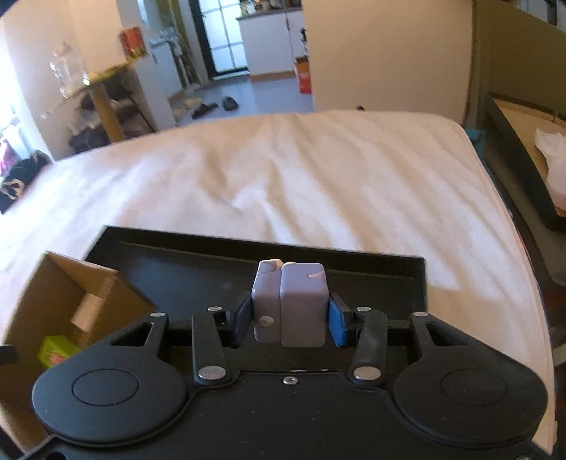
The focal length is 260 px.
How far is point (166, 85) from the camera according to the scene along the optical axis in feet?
7.787

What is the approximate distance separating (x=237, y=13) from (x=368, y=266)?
11.067ft

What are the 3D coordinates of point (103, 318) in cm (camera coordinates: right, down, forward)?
(-14.2, 6.5, 15.5)

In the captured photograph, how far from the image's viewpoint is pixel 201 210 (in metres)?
0.384

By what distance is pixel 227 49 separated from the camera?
8.671 ft

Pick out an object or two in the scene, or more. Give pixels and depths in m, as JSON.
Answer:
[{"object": "lilac block-shaped charger", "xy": [290, 304], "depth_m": 0.118}, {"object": "black tray", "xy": [353, 276], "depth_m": 0.256}]

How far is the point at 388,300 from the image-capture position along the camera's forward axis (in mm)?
234

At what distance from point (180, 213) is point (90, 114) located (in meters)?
1.672

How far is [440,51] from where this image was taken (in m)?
1.015

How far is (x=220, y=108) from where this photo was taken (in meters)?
2.084

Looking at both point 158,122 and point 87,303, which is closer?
point 87,303

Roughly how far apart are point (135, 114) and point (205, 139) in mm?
1407

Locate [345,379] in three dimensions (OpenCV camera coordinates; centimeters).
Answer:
(1.3, 3.5, 5.5)

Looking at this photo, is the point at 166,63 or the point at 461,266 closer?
the point at 461,266

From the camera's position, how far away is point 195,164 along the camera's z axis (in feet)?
1.579

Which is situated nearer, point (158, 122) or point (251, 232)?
point (251, 232)

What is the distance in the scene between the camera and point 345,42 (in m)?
1.122

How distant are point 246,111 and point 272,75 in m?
0.883
